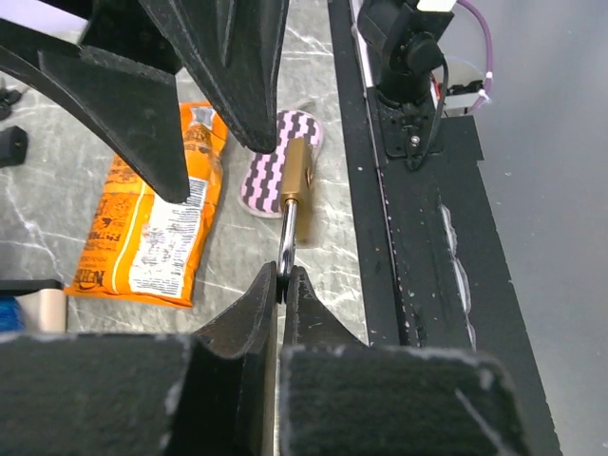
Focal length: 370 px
depth from camera for the spot at column 587, row 338
[A] 512 mm
[B] 177 mm
[C] 359 mm
[D] 252 mm
Answer: C
camera to the spot at column 590, row 276 distance pls
[A] 255 mm
[B] 379 mm
[C] 172 mm
Answer: B
Depth to the spot at column 221, row 333, please.
[A] 369 mm
[B] 80 mm
[C] 171 mm
[D] 37 mm
Answer: B
Need to know the nearer one: the spot at column 466, row 327 or the spot at column 130, row 204.
[A] the spot at column 466, row 327
[B] the spot at column 130, row 204
Answer: A
